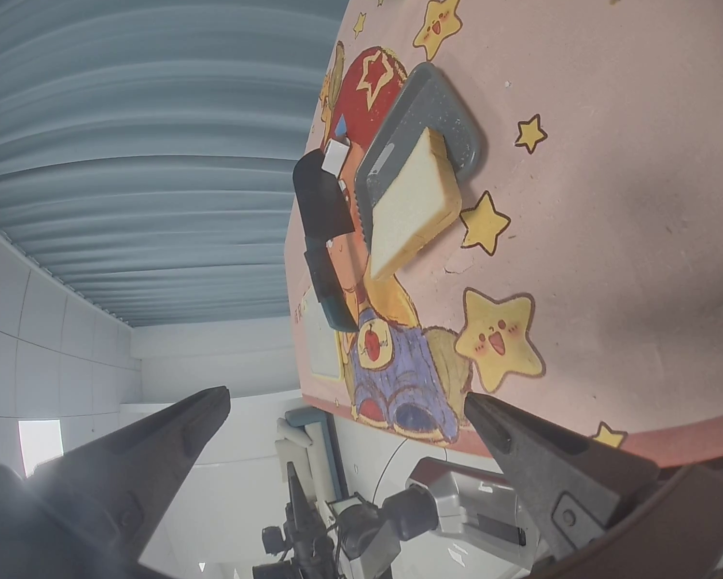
Between the spot at pixel [360, 273] and the spot at pixel [266, 231], how much farther out is the latter? Measure in centimeters. Reply in plain English.
Depth difference is 133.0 cm.
Which one's further back, the spot at pixel [250, 287] or the spot at pixel [475, 371]? Reply in plain English.
The spot at pixel [250, 287] is the farther one.
distance from camera to the spot at pixel [314, 221]? Measure in centimeters. Reply in plain English.
About 30.3 cm from the camera.
What's the spatial distance between the spot at pixel [250, 287] and the spot at pixel [314, 221]? Measure in centimeters. Reply in plain English.
They're about 242.9 cm apart.
Is the spot at pixel [174, 193] out past 40 cm from the camera? (Y/N)
Y.
Depth reading at the spot at pixel [535, 70]? Measure in centimeters. Reply in plain English.
The spot at pixel [535, 70] sits about 8.4 cm away.
How far apart are the spot at pixel [360, 273] and the spot at pixel [174, 193] in real space, point to point? Measure in centimeters. Reply in plain English.
Approximately 135.6 cm.
